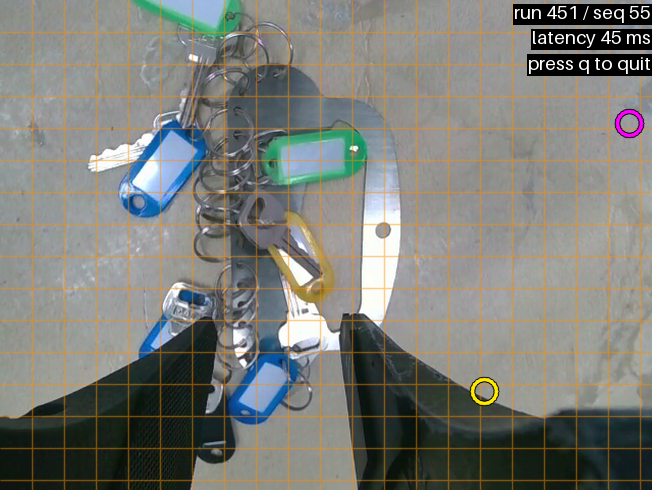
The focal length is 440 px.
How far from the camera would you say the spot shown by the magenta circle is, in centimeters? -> about 23.5 cm
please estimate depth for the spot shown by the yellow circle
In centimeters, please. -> about 25.3 cm
